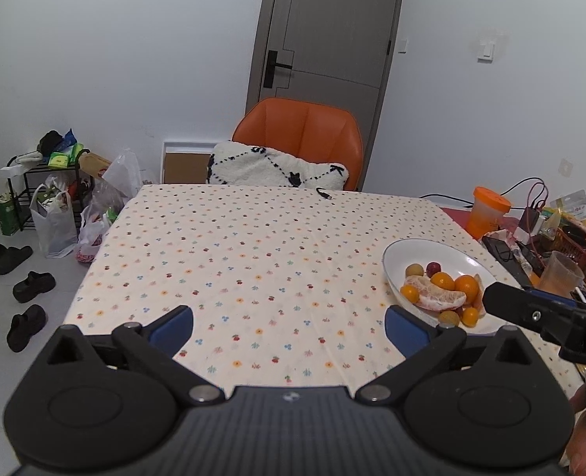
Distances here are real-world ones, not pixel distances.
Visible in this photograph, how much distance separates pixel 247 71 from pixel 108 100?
2.815 ft

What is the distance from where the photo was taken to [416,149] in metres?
1.435

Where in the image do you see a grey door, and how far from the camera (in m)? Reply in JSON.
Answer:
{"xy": [332, 36], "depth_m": 1.433}

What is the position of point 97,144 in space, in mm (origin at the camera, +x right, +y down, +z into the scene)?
(-1216, -583, 1448)

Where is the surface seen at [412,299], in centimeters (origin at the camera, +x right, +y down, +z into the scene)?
(14.2, 7.3, 32.0)

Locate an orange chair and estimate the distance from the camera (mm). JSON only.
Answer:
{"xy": [301, 142], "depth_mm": 1039}

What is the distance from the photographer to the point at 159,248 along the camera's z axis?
0.373 metres

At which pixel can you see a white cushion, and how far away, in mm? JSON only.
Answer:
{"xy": [270, 169], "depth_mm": 925}

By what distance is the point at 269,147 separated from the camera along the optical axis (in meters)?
0.940

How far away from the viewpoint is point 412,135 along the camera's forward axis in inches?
57.52

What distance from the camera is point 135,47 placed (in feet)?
4.003

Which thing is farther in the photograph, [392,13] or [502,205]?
[392,13]

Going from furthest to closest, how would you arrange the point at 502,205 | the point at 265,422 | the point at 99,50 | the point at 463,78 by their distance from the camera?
the point at 99,50 > the point at 463,78 > the point at 502,205 > the point at 265,422

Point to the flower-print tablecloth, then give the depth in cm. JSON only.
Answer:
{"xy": [254, 259], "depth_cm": 39.1}

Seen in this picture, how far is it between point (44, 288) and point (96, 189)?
67.2 cm

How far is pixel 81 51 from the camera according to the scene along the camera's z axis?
110.9 centimetres

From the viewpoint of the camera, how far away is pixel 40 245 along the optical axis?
47.94 inches

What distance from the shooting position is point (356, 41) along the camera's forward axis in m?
1.474

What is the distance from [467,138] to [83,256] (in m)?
1.939

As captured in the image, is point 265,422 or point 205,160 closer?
point 265,422

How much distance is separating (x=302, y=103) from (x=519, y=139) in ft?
2.815
